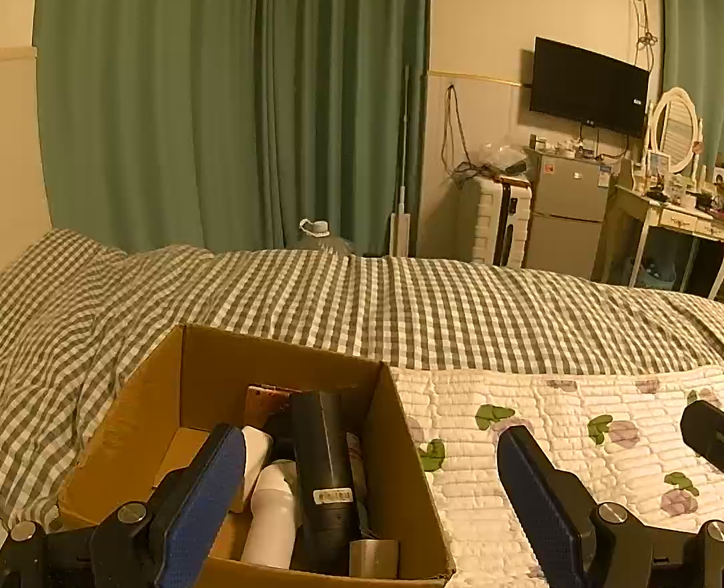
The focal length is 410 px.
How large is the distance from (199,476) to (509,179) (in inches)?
75.27

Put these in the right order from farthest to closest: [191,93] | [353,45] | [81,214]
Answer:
1. [353,45]
2. [191,93]
3. [81,214]

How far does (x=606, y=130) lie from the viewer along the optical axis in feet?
6.19

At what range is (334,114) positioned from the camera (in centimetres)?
209.6

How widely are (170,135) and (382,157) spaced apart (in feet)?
4.12

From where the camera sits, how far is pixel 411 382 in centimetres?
43.2

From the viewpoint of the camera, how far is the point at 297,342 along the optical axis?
46.4 cm

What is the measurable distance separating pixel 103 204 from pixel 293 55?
1.49 metres

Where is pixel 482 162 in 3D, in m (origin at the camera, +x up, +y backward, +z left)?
(0.682, -1.979, -0.614)

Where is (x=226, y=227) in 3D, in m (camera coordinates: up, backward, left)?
(0.313, -1.831, 0.629)

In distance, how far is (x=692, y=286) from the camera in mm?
1997

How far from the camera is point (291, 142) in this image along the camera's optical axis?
2.19 metres

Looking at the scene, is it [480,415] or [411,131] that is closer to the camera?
[480,415]

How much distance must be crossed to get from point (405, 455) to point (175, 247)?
63.3 cm

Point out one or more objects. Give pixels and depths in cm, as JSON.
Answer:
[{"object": "checked duvet", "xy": [451, 306], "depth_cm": 54.9}, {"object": "fridge", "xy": [568, 213], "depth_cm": 179.6}, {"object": "dressing table", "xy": [678, 219], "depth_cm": 162.3}, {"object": "floral quilt", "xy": [501, 544], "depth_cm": 27.7}, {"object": "small grey block", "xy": [374, 559], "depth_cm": 20.0}, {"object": "white bottle", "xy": [272, 523], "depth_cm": 23.6}]

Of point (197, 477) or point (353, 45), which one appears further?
point (353, 45)

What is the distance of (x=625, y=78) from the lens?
67.35 inches

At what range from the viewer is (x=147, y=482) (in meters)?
0.25
